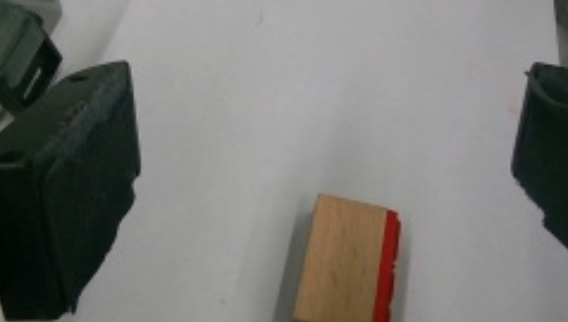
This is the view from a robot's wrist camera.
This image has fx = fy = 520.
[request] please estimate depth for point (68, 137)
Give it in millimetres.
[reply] 77
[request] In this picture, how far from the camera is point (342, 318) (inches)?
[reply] 5.3
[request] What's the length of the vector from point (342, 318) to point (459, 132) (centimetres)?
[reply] 8.3
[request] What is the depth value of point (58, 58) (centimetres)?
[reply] 17.4
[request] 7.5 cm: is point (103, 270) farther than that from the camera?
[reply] yes
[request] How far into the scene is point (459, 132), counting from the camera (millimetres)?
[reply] 182
